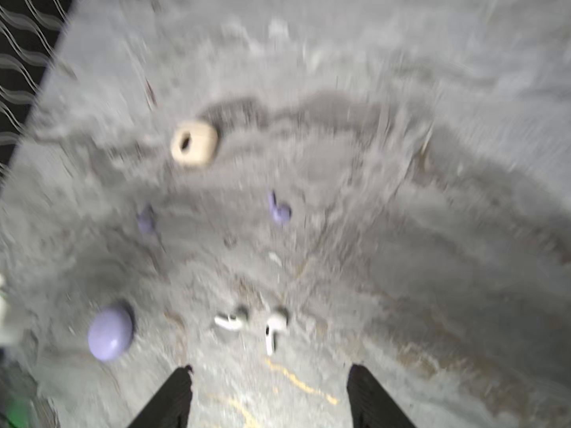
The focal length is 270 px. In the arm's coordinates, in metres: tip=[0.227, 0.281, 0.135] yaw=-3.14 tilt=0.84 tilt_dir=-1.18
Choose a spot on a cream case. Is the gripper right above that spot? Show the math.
Cream case: at (193, 142)
Where the gripper would land: (329, 345)
Error right in the image ≈ -0.125 m
Error up in the image ≈ 0.186 m
Image right, in the arm's axes = (cos(yaw), sin(yaw)) = (cos(-3.14), sin(-3.14)) = (-1.000, -0.002)
Image up, in the arm's axes = (-sin(yaw), cos(yaw)) = (0.002, -1.000)
Move = error right × image right + error up × image up = -0.125 × (-1.000, -0.002) + 0.186 × (0.002, -1.000) = (0.125, -0.186) m
Goal = tip + move = (0.227, 0.281) + (0.125, -0.186) = (0.352, 0.095) m
Length of the move = √(0.125² + (-0.186)²) = 0.224 m
Lined up (within 0.02 m)? 0.224 ≥ 0.02, so no
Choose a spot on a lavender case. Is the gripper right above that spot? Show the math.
Lavender case: at (110, 335)
Where the gripper would land: (329, 345)
Error right in the image ≈ -0.210 m
Error up in the image ≈ 0.004 m
Image right, in the arm's axes = (cos(yaw), sin(yaw)) = (cos(-3.14), sin(-3.14)) = (-1.000, -0.002)
Image up, in the arm's axes = (-sin(yaw), cos(yaw)) = (0.002, -1.000)
Move = error right × image right + error up × image up = -0.210 × (-1.000, -0.002) + 0.004 × (0.002, -1.000) = (0.210, -0.004) m
Goal = tip + move = (0.227, 0.281) + (0.210, -0.004) = (0.437, 0.277) m
Length of the move = √(0.210² + (-0.004)²) = 0.210 m
Lined up (within 0.02 m)? 0.210 ≥ 0.02, so no
